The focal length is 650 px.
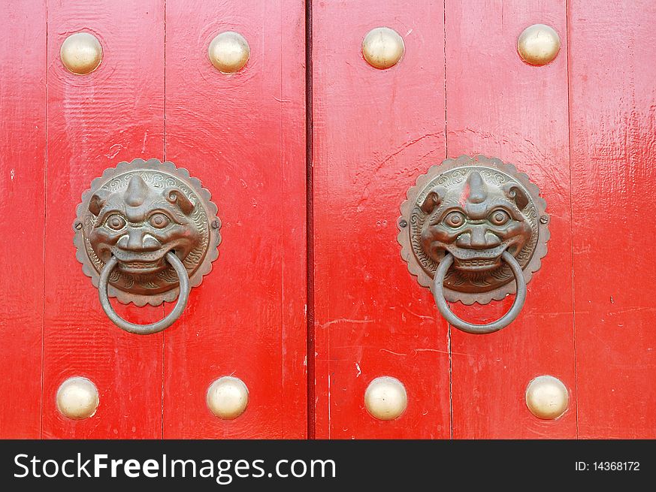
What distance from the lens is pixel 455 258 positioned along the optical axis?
85 centimetres

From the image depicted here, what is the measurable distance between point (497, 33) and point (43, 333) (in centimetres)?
78

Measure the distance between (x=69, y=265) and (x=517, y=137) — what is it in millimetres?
666

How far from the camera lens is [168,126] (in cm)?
93

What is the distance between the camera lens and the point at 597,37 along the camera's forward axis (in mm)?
932

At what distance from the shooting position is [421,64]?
93 cm

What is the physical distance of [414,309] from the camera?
3.01 ft

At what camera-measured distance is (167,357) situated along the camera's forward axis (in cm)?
92

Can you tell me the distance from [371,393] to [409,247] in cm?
21

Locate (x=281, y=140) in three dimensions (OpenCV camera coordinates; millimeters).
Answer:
(-67, -151, 930)

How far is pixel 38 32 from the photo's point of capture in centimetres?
95

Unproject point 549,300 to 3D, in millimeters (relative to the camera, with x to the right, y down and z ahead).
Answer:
(313, 78, 915)

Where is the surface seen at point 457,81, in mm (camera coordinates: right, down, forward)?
(186, -236, 927)

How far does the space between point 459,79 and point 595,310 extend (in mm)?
380

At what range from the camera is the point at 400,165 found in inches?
36.3

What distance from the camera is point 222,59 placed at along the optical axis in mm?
927

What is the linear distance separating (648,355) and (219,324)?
61 centimetres

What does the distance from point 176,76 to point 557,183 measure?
1.86 ft
